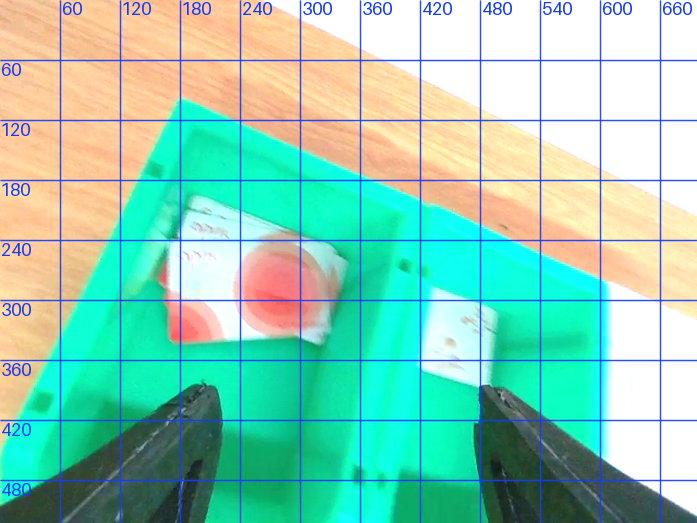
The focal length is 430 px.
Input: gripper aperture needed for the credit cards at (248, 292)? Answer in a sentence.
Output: The credit cards at (248, 292) measures 9.4 centimeters across.
